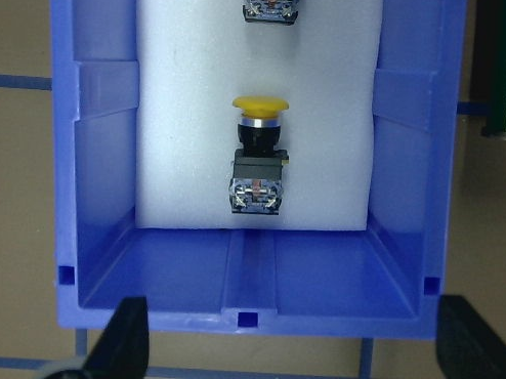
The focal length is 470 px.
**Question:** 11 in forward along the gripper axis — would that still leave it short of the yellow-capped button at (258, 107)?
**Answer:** no

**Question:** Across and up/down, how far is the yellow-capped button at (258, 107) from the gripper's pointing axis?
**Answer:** left 1.4 cm, up 5.8 cm

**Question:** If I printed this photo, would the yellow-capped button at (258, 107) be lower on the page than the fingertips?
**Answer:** no

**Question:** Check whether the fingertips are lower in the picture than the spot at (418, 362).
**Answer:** no

